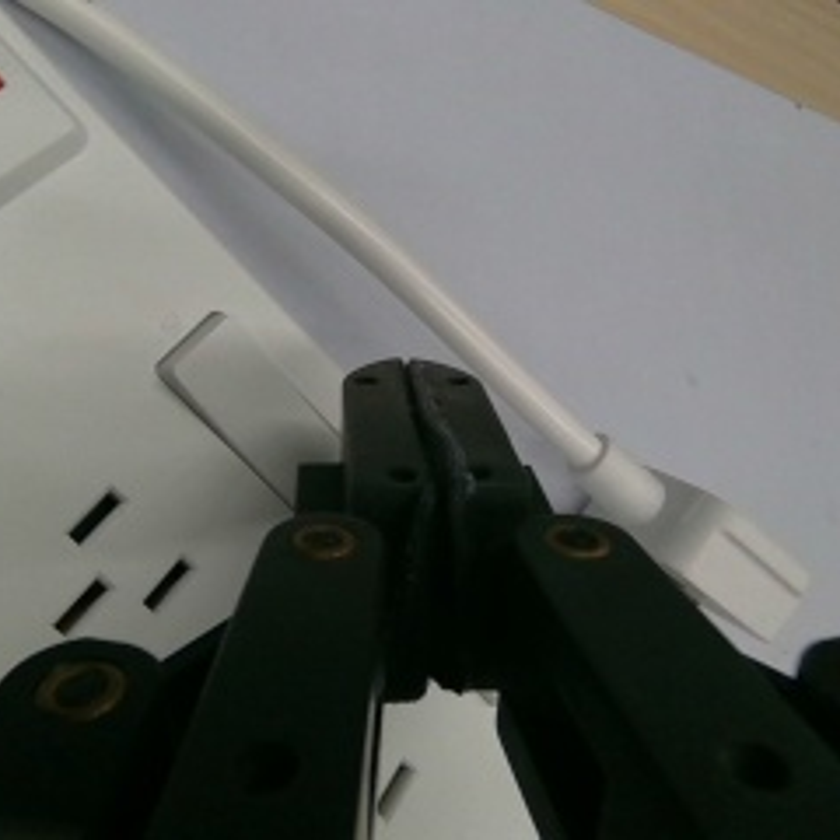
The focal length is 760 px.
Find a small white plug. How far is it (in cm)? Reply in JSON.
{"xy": [705, 544], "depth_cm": 13.7}
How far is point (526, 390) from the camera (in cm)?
13.7
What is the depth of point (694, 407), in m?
0.198
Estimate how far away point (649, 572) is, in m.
0.069
